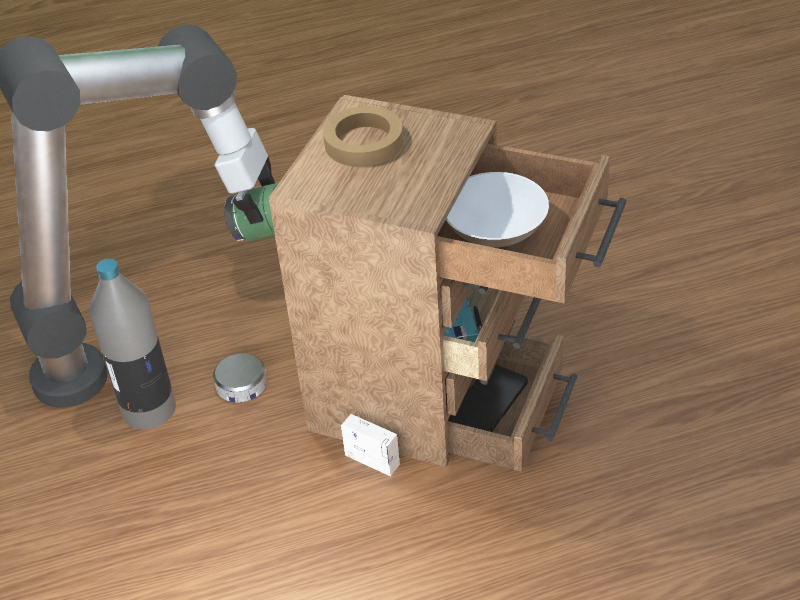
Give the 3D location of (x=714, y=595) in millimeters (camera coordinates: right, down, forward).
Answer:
(431, 405, 1717)

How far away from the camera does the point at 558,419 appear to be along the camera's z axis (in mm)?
1892

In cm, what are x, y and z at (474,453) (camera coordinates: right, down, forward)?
(11.2, 23.2, 189.2)

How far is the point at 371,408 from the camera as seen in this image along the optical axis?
6.170ft

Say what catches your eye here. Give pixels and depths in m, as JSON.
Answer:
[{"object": "phone", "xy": [490, 399], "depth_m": 1.974}, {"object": "bowl", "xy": [498, 209], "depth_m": 1.750}]

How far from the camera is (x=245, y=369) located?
2.04 meters

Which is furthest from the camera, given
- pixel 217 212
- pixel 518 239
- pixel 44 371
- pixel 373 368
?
pixel 217 212

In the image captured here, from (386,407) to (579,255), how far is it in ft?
1.36

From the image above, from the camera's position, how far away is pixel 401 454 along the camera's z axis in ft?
6.33

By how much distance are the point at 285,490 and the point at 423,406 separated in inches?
9.99

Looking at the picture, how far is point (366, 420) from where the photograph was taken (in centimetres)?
190.5

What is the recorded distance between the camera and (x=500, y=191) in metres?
1.75

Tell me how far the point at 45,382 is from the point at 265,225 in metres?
0.44

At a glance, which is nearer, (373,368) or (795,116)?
(373,368)

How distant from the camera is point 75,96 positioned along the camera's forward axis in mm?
1720

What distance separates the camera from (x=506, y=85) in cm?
265.0

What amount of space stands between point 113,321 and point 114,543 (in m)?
0.33

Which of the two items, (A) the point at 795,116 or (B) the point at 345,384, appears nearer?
(B) the point at 345,384
